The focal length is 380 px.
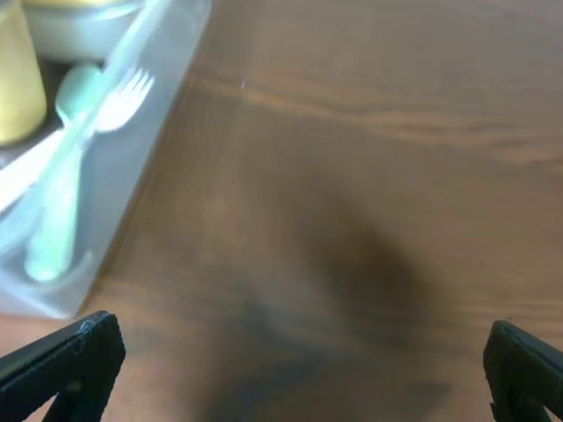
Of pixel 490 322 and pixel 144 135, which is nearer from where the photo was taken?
pixel 490 322

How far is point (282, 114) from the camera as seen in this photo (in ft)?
0.974

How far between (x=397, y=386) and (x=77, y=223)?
200mm

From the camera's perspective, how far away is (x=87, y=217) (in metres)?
0.228

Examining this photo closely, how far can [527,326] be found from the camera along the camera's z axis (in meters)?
0.225

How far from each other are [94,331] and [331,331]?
0.143m

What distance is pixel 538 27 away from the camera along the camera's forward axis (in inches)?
17.30

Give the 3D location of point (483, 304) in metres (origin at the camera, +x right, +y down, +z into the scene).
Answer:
(0.125, 0.058, 0.229)

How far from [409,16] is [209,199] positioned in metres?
0.321

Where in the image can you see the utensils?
(66, 164)

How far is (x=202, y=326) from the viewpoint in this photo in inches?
7.97

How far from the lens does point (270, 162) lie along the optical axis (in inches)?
10.59

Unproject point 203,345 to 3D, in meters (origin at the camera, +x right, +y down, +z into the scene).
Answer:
(-0.040, 0.069, 0.197)

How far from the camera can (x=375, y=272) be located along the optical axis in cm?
23.2

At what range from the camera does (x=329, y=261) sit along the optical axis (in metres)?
0.232

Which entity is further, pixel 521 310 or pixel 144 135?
pixel 144 135

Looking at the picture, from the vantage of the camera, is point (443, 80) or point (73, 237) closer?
point (73, 237)

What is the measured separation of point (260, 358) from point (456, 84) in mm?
305
